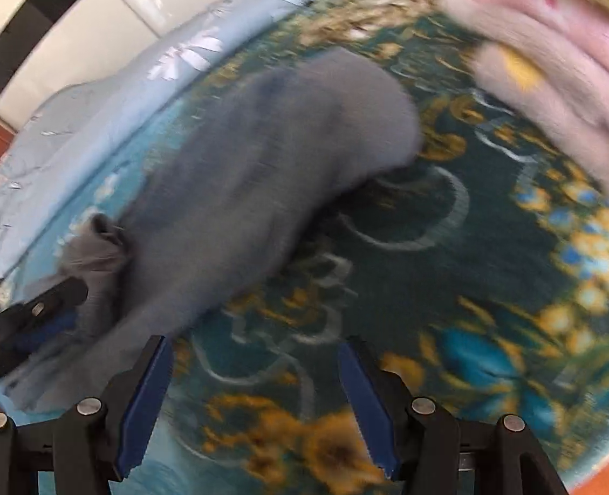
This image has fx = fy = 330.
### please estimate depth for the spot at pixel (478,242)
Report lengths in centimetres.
about 15.2 centimetres

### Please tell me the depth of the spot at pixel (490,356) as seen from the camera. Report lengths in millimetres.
about 123 millimetres

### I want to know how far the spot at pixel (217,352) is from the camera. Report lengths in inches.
about 7.6 inches

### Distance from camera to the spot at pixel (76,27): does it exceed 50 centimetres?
yes

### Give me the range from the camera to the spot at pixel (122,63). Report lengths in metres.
about 1.460 metres

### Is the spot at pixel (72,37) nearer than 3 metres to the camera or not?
yes

